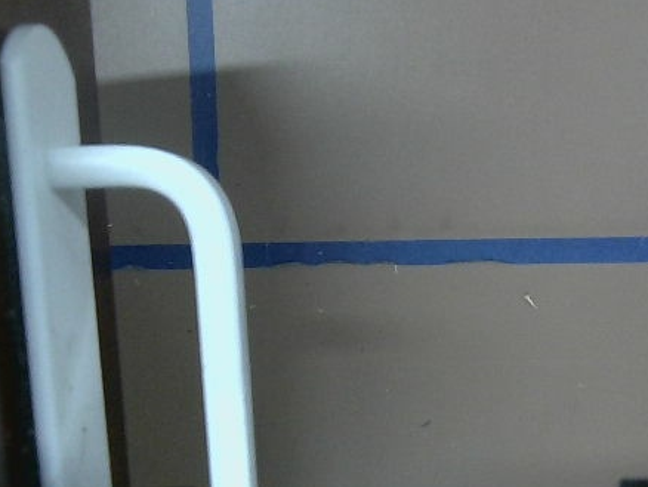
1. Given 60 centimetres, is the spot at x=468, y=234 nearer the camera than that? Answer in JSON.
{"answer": true}
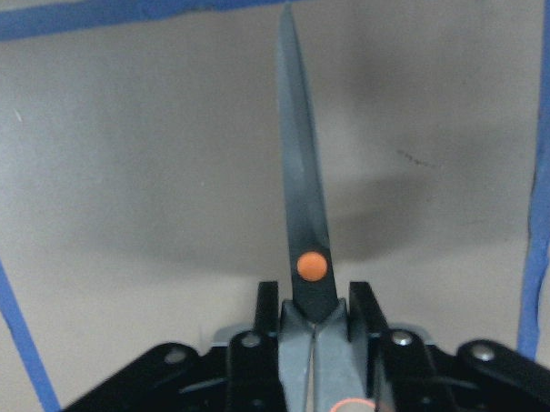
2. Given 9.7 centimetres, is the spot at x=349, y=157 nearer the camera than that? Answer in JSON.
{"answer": false}
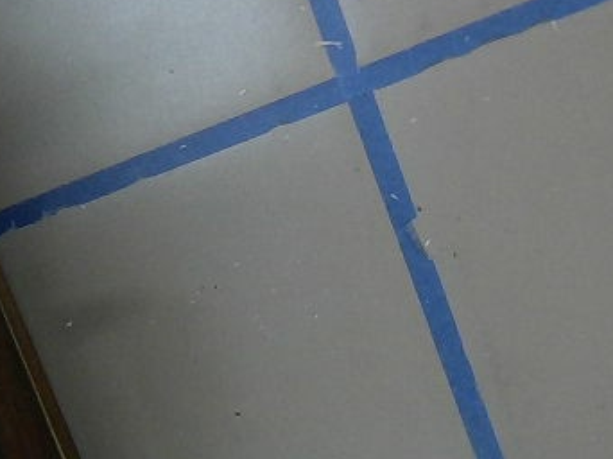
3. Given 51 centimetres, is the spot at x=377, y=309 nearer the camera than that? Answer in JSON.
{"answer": true}
